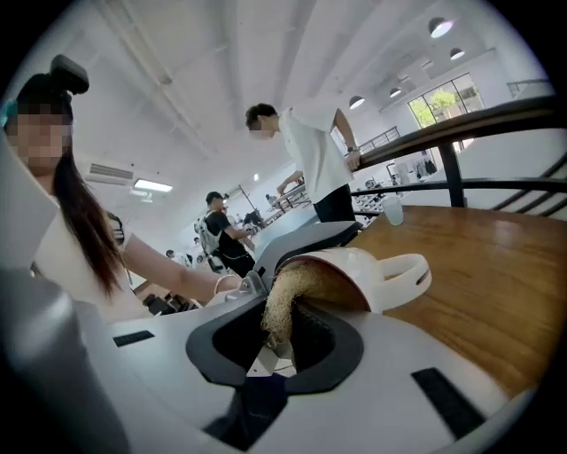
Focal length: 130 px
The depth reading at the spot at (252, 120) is 0.79 m.
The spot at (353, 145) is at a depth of 0.64 m.
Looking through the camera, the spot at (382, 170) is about 4.25 m away.
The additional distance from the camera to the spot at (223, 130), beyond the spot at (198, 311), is 2.69 m.
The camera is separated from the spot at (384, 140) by 3.66 m.
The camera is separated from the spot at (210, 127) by 2.40 m.
